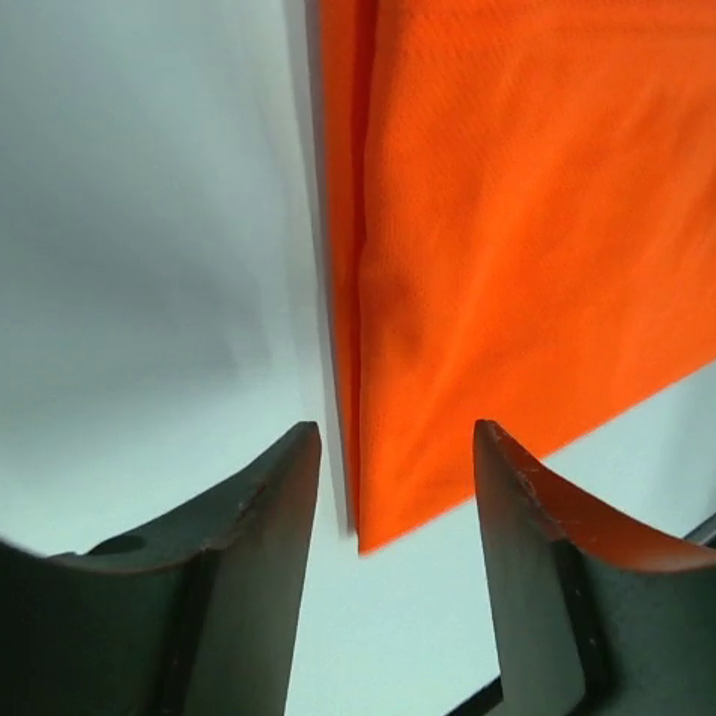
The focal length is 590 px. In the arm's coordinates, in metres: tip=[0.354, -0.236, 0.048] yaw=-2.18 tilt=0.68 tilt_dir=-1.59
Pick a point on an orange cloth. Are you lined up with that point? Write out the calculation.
Orange cloth: pixel (573, 187)
Going straight down, the gripper lands at: (321, 366)
Error right in the image ≈ 0.078 m
Error up in the image ≈ 0.045 m
Image right, in the arm's axes = (cos(yaw), sin(yaw)) = (cos(-2.18), sin(-2.18)) = (-0.572, -0.820)
Image up, in the arm's axes = (-sin(yaw), cos(yaw)) = (0.820, -0.572)
Move = error right × image right + error up × image up = 0.078 × (-0.572, -0.820) + 0.045 × (0.820, -0.572) = (-0.008, -0.090) m
Target = tip + move = (0.354, -0.236) + (-0.008, -0.090) = (0.346, -0.326) m
Distance to move = √((-0.008)² + (-0.090)²) = 0.090 m
Lined up (within 0.02 m)? 0.090 ≥ 0.02, so no
